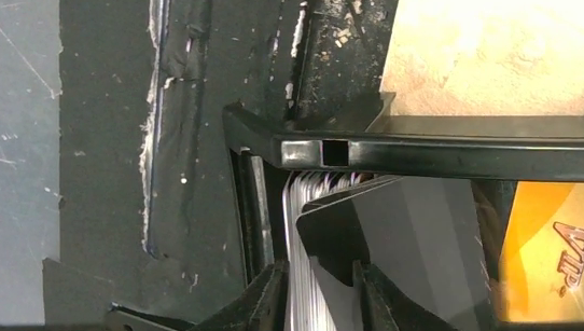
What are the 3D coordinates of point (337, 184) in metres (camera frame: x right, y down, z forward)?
(0.014, 0.006, 0.141)

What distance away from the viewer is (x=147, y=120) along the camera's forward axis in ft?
0.729

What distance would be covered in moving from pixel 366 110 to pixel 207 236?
0.110m

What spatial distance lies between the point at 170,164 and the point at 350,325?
12.2 cm

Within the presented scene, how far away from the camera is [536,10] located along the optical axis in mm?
162

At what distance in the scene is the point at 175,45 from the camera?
0.208m

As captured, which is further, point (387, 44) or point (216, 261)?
point (216, 261)

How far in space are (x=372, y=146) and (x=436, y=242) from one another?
1.82 inches

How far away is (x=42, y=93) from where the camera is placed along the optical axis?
0.235 metres

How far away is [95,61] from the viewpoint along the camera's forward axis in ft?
0.722

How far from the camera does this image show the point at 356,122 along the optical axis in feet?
0.497

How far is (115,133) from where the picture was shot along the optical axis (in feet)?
0.752

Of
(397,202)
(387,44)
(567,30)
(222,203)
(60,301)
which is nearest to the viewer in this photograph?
(397,202)

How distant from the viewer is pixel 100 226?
0.820ft

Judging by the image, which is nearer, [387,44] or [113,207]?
[387,44]

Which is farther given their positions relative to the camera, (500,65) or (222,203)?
(222,203)

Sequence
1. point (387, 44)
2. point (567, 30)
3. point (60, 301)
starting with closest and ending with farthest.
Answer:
point (567, 30)
point (387, 44)
point (60, 301)

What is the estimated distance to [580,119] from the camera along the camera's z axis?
0.538 feet

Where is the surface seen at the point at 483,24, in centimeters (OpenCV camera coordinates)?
(7.2, -5.3, 17.0)

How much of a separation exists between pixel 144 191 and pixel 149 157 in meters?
0.018

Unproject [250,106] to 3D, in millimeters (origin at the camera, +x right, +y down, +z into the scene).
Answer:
(-18, -26, 208)

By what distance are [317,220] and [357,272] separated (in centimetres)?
2.0

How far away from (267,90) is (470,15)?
87 millimetres
